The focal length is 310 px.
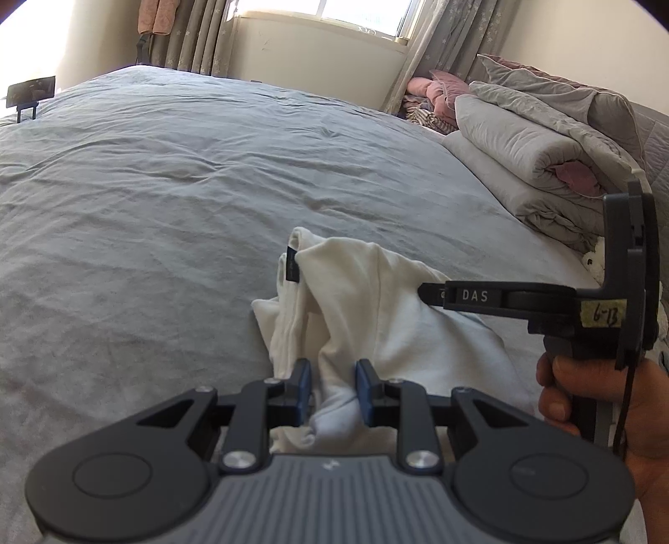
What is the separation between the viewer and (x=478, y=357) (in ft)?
0.62

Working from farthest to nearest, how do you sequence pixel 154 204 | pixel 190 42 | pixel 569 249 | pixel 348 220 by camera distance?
pixel 190 42 → pixel 569 249 → pixel 348 220 → pixel 154 204

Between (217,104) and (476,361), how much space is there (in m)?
0.81

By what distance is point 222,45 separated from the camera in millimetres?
1586

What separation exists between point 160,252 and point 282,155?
0.30m

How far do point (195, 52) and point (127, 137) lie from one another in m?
1.99

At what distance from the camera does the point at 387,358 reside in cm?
17.3

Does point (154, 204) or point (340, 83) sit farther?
point (340, 83)

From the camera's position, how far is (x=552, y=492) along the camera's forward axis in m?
0.04

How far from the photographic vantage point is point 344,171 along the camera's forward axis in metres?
0.47

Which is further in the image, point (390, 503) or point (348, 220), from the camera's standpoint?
point (348, 220)

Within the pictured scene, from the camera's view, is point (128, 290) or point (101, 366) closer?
point (101, 366)

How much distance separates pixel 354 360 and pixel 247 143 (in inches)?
17.71

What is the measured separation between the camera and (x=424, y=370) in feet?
0.57

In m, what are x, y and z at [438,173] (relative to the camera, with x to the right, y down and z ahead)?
(0.259, -0.290, 0.675)

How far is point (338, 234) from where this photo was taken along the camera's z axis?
0.32 meters

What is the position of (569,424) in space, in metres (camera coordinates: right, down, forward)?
(0.147, 0.080, 0.138)

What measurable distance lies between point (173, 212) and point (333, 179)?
24.5 centimetres

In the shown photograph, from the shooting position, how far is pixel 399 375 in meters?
0.17

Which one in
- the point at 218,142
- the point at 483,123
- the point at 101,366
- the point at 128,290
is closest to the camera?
the point at 101,366

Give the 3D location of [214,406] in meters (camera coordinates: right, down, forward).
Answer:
(-0.036, 0.035, 0.089)

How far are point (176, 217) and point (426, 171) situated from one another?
22.16 inches

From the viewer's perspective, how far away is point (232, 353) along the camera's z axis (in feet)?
0.60
